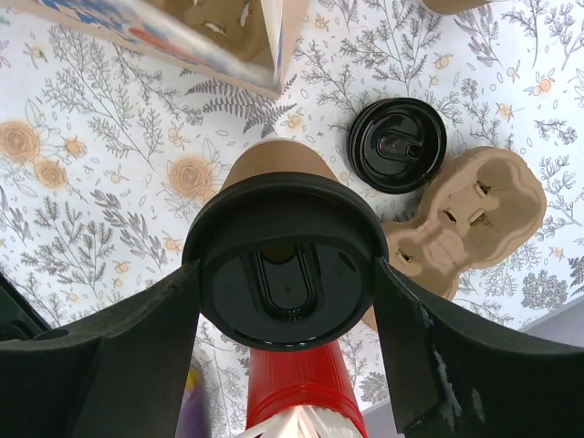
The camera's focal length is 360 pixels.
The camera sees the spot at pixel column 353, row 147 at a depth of 0.337 m.
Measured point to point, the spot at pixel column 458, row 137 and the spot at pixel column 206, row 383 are 0.414 m apart.
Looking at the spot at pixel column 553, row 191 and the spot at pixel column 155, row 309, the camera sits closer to the spot at pixel column 155, row 309.
